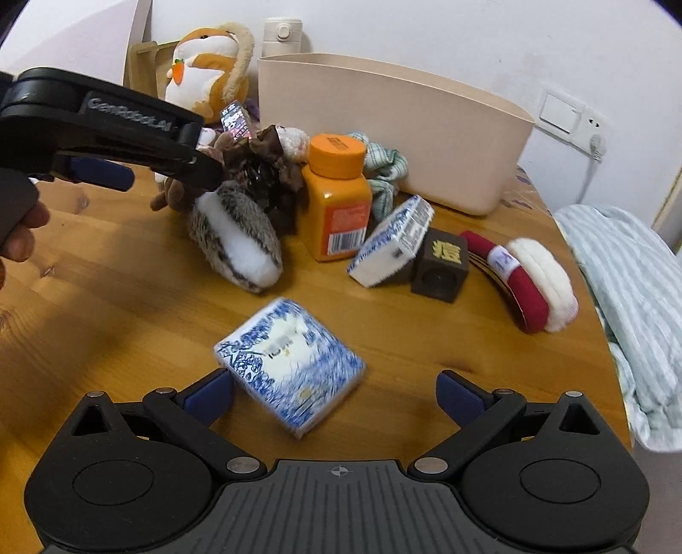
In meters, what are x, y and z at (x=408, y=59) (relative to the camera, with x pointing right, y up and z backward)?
(0.116, 0.403, -0.414)

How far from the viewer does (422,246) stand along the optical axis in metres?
0.207

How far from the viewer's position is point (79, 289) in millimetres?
178

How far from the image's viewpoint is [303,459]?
0.132 meters

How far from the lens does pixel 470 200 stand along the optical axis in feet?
0.931

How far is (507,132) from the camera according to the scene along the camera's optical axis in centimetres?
21.9

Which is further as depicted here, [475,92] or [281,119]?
[475,92]

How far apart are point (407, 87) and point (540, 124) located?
385 millimetres

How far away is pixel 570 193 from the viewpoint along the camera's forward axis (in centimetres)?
48.6

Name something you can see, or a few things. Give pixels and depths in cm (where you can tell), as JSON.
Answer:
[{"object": "brown scrunchie", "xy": [264, 171], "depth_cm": 18.4}, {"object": "blue-and-white tissue pack", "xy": [290, 362], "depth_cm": 14.8}, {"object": "beige tub", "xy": [384, 124], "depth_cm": 25.3}, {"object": "red-and-white roll", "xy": [529, 281], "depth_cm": 18.5}, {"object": "striped blanket", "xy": [640, 311]}, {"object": "orange bottle", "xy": [339, 200], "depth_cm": 18.9}]

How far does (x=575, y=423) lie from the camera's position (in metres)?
0.071

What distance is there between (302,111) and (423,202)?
15.9cm

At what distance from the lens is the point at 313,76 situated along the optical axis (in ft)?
0.786

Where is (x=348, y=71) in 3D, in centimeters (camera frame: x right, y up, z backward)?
(0.9, 19.8, -22.5)

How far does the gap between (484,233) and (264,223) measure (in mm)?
214

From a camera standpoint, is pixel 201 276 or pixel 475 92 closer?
pixel 201 276

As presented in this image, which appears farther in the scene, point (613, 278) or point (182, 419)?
point (613, 278)
